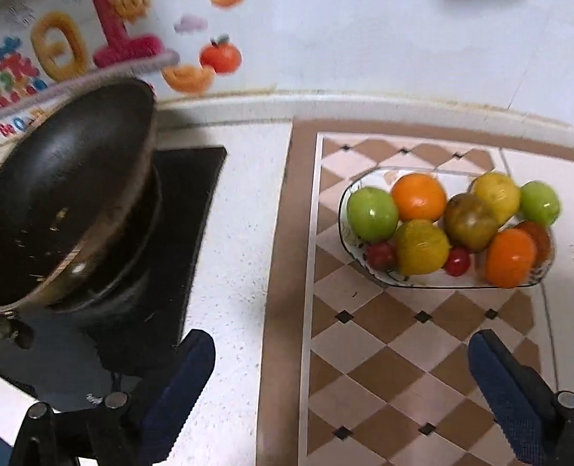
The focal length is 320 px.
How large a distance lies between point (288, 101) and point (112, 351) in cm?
41.1

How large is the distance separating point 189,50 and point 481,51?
40.7cm

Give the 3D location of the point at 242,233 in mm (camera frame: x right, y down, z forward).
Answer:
(-54, 0, 386)

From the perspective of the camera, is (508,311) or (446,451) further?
(508,311)

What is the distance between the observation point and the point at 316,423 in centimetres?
26.8

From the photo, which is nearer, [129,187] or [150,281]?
[129,187]

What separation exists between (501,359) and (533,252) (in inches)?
9.72

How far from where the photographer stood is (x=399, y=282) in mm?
305

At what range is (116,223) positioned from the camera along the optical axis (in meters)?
0.260

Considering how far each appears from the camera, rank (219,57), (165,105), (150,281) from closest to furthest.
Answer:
(150,281), (219,57), (165,105)

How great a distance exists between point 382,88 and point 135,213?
368mm

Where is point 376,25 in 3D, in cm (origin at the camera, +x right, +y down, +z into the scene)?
(10.3, -26.5, 33.5)

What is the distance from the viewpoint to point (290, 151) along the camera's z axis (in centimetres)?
44.4

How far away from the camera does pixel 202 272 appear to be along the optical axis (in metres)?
0.365

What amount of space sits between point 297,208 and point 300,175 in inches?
2.10

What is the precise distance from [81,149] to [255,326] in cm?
34.2

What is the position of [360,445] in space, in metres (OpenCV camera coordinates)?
(0.062, 0.203, 0.251)

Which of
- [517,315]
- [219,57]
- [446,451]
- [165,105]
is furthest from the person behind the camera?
[165,105]

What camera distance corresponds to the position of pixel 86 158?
37.9cm

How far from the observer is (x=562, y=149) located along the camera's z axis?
40.8 cm

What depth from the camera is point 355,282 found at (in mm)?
338

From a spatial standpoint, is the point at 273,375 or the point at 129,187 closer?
the point at 129,187

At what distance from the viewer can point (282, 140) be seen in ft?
1.507
